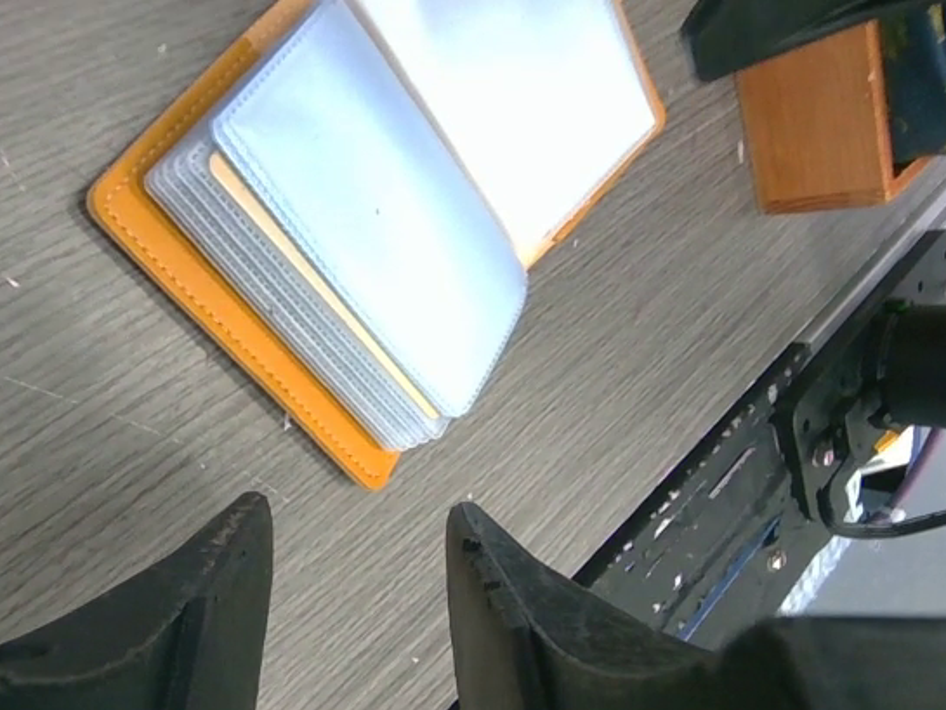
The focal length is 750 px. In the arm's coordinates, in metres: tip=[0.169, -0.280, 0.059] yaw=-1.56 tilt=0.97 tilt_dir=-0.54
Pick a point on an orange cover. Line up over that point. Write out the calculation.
Orange cover: at (125, 209)
Spot straight below the gripper: (240, 478)
Gap right in the image ≈ -0.030 m
Gap up in the image ≈ 0.062 m
Image right, in the arm's axes = (cos(yaw), sin(yaw)) = (cos(-1.56), sin(-1.56)) = (0.011, -1.000)
Image up, in the arm's axes = (-sin(yaw), cos(yaw)) = (1.000, 0.011)
Move = gap right × image right + gap up × image up = -0.030 × (0.011, -1.000) + 0.062 × (1.000, 0.011) = (0.062, 0.031) m
Target = tip + move = (0.169, -0.280) + (0.062, 0.031) = (0.231, -0.249) m
Distance to move = √(0.062² + 0.031²) = 0.069 m
Lined up to begin with (within 0.02 m)? 0.069 ≥ 0.02, so no
